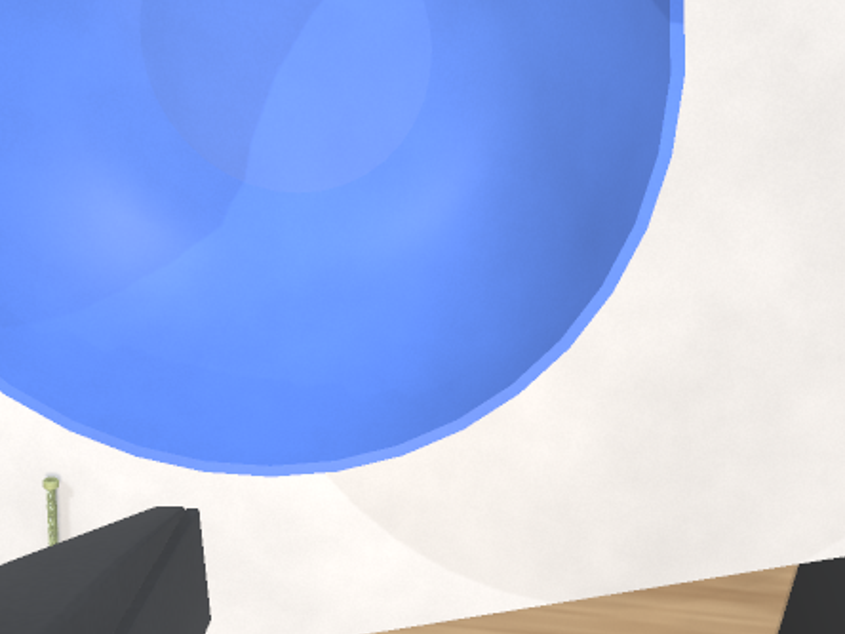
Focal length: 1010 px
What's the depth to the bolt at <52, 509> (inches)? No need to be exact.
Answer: Its depth is about 13 inches.
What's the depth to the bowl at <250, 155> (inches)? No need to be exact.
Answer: Its depth is about 11 inches.
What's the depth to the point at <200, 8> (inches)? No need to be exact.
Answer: Its depth is about 10 inches.
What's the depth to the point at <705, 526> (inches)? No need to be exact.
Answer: Its depth is about 13 inches.
